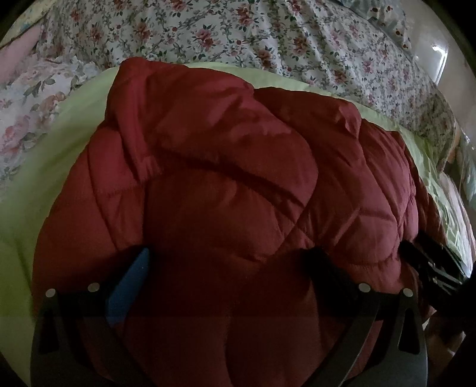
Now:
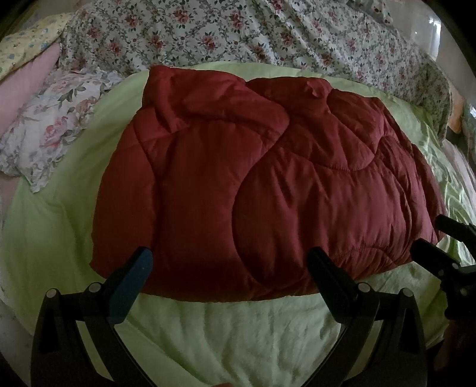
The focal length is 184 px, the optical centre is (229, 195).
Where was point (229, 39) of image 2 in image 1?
[231, 36]
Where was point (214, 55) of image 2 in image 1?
[210, 55]
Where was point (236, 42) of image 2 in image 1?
[238, 42]
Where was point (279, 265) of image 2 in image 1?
out of view
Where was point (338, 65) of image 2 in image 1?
[350, 85]
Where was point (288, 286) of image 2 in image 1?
out of view
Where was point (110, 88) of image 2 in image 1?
[82, 83]
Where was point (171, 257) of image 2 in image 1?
out of view
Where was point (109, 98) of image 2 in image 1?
[77, 96]
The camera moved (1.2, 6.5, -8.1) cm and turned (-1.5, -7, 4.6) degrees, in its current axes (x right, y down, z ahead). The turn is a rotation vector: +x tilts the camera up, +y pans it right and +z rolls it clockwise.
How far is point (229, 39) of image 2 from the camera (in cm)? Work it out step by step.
In image 1: (231, 36)
Lens distortion: too large to triangulate
Depth by eye ≈ 36.2 cm
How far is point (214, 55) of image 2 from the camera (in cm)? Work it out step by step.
In image 1: (210, 55)
Lens distortion: too large to triangulate
Depth by eye ≈ 40.3 cm
